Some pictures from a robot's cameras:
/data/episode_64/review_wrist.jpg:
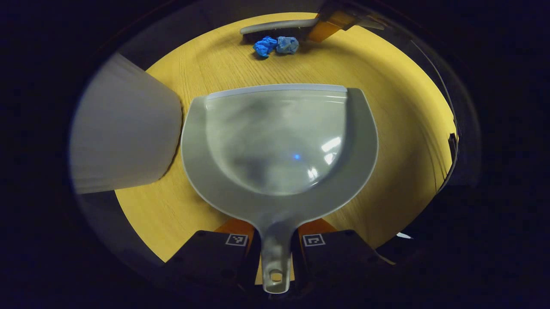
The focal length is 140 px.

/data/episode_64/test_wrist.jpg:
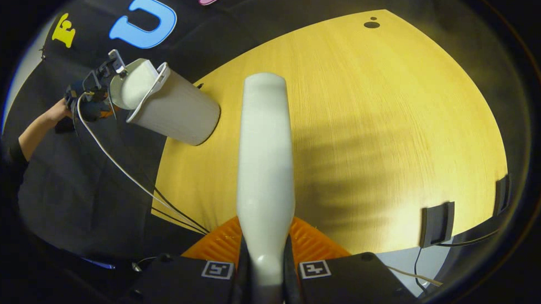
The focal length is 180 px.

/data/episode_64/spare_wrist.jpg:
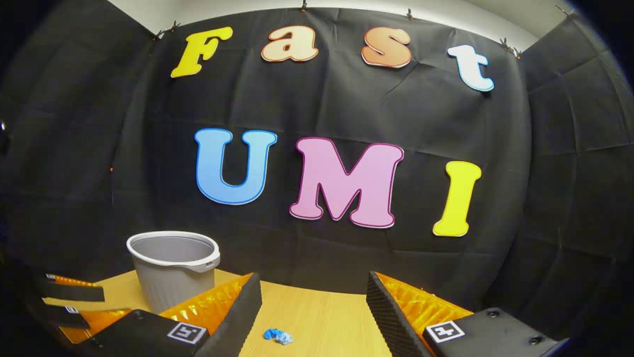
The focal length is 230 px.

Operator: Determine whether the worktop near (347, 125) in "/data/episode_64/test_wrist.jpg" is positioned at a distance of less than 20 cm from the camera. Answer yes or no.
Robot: no
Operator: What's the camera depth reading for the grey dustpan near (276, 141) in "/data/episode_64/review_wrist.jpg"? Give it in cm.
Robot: roughly 15.1 cm
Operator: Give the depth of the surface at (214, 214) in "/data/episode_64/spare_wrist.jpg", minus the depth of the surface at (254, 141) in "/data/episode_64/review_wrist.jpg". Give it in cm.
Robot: 57.2 cm
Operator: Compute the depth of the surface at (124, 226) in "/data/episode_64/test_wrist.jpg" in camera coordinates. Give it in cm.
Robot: roughly 62.1 cm
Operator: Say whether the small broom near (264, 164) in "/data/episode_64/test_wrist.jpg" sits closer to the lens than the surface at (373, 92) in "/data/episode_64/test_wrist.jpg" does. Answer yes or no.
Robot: yes
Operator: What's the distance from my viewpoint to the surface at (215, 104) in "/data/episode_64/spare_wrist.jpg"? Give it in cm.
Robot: roughly 73.7 cm
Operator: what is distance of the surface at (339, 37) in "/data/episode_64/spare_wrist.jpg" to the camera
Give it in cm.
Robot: roughly 73.5 cm
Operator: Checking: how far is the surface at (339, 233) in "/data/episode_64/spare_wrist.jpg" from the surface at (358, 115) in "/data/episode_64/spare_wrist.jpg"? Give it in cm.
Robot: roughly 43.5 cm
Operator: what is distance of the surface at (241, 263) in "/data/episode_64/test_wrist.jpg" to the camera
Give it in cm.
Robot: roughly 7.5 cm
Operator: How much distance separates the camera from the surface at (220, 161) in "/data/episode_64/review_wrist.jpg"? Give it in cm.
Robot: roughly 15.2 cm
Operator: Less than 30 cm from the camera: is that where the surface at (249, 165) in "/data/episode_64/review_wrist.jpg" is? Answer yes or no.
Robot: yes
